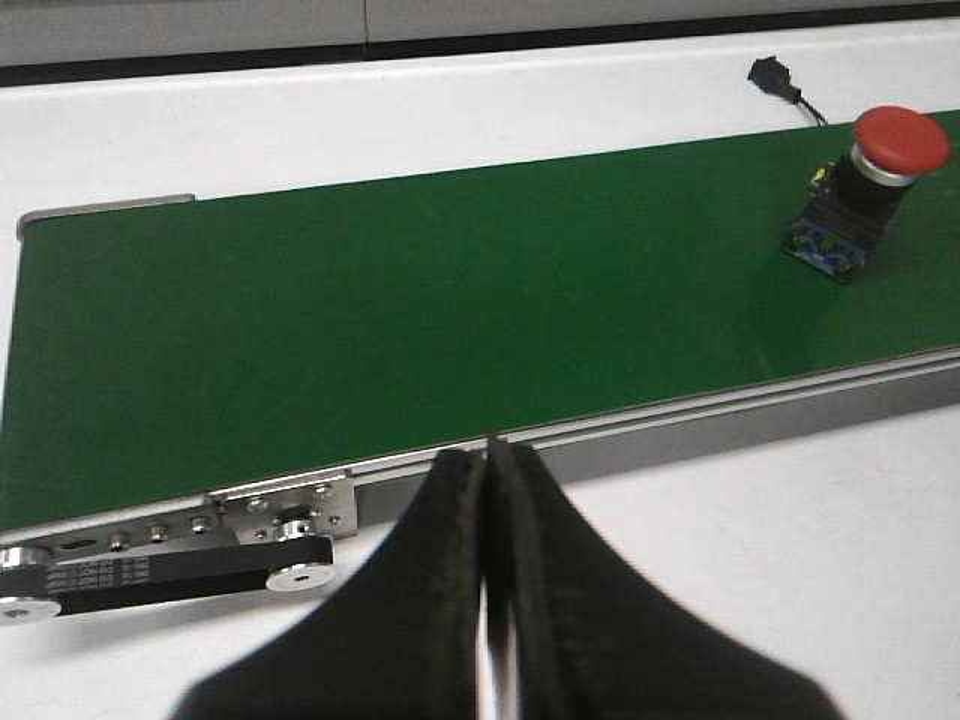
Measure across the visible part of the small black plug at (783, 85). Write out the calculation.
True size ≈ 4.3 cm
Opposite edges: (754, 62), (800, 99)
Size in the image = √((800 - 754)² + (99 - 62)²) = 59 px
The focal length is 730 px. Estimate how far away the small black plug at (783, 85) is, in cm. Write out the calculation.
Distance = focal length × true size / size in the image = 730 × 4.3 / 59 = 53.2 cm
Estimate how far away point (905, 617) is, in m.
0.337
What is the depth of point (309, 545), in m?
0.289
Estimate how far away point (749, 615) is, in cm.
33.4
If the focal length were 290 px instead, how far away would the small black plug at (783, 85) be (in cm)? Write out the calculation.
Distance = focal length × true size / size in the image = 290 × 4.3 / 59 = 21.1 cm
